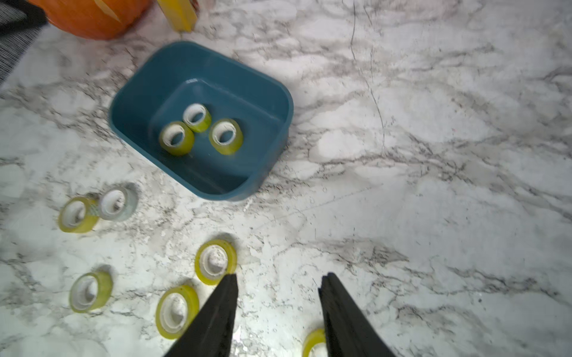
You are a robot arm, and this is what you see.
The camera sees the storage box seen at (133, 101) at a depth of 309 millimetres.
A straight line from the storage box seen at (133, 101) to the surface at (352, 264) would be 382 millimetres long.
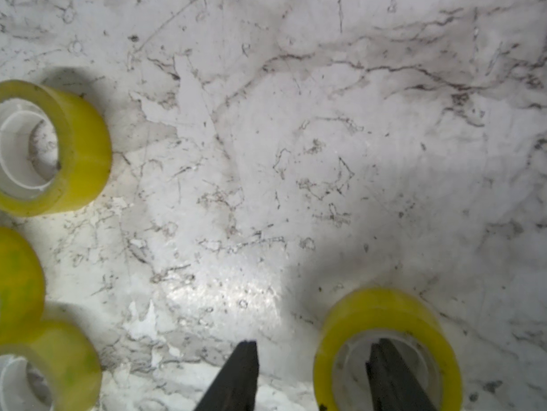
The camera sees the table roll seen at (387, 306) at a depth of 91 millimetres.
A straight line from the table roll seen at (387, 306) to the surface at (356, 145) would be 53 millimetres long.
